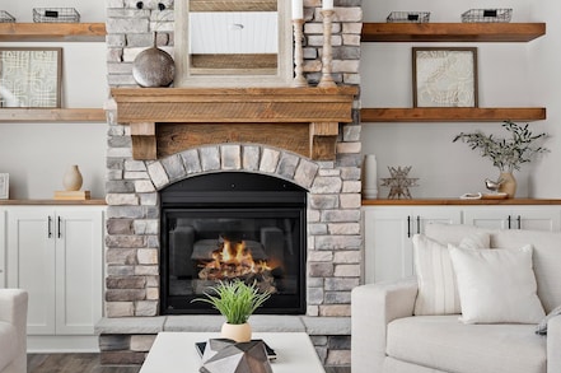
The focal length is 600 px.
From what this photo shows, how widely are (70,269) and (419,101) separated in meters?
2.85

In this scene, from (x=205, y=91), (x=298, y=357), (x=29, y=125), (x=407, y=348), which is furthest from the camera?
(x=29, y=125)

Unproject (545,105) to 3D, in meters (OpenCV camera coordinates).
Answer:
(1.94, -0.60, 4.53)

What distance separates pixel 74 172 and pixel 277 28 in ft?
5.74

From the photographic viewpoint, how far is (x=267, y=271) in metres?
4.18

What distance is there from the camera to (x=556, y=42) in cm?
435

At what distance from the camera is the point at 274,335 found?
280 cm

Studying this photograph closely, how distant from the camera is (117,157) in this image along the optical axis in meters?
3.95

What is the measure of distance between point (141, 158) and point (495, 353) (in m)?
2.41

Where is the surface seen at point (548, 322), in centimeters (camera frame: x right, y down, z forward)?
(114, 58, 264)

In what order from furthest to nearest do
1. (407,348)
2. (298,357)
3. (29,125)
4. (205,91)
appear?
(29,125) → (205,91) → (407,348) → (298,357)

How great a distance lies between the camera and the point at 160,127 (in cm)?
396

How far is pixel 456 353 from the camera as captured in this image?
288 centimetres

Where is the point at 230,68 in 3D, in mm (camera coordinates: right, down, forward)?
(-335, -796, 3981)

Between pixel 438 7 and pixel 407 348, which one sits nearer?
pixel 407 348

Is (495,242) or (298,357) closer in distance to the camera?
(298,357)

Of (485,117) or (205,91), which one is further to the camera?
(485,117)

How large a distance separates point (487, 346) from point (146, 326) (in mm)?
2048

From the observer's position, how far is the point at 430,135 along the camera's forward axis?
4718 mm

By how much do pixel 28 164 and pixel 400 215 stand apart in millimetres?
2779

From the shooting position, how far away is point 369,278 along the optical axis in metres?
4.19

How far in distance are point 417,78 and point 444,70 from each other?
222 millimetres

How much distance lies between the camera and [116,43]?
3.91 m
